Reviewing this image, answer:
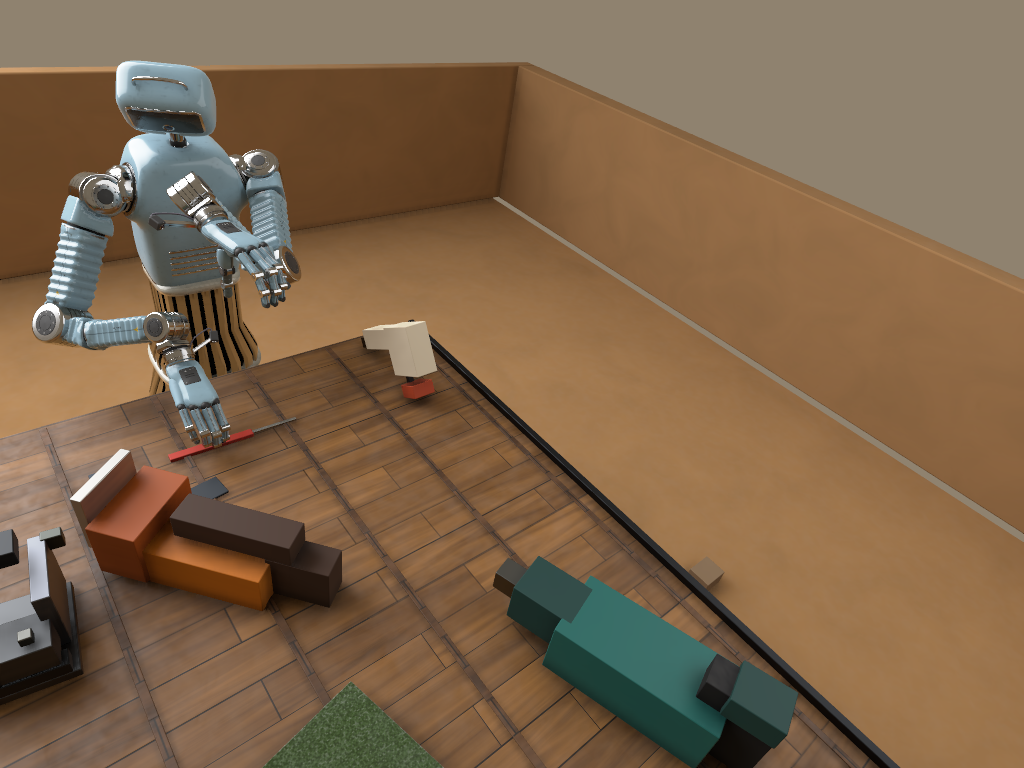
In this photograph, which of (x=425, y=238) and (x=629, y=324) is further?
(x=425, y=238)

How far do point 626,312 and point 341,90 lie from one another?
2.004m

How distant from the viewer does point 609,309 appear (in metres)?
3.676

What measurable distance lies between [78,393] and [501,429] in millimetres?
1879

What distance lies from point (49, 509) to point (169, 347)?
386 millimetres

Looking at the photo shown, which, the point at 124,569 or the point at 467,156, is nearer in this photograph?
the point at 124,569

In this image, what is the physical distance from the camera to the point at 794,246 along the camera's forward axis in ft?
10.228

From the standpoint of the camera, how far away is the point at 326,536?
4.297 ft

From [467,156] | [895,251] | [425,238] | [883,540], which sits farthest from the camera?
[467,156]

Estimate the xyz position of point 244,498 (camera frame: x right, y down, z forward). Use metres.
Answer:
(-0.566, 0.242, 1.352)

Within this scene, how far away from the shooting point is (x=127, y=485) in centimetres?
117.3

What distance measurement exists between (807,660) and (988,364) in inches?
59.47

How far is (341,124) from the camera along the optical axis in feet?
11.879

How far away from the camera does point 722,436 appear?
2.928 meters

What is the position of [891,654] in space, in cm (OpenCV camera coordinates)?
(127.9, 91.2, 215.5)

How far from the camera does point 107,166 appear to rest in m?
3.002

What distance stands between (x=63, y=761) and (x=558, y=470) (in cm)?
105.2

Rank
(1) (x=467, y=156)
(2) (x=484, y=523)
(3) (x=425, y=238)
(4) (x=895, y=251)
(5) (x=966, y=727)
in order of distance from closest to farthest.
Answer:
(2) (x=484, y=523), (5) (x=966, y=727), (4) (x=895, y=251), (3) (x=425, y=238), (1) (x=467, y=156)

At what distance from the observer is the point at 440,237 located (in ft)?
13.291

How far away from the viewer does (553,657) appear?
113.5cm

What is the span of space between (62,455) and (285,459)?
1.488 feet

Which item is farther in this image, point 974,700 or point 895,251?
point 895,251

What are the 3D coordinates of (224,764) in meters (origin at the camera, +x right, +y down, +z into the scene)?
(-0.433, 0.574, 0.964)
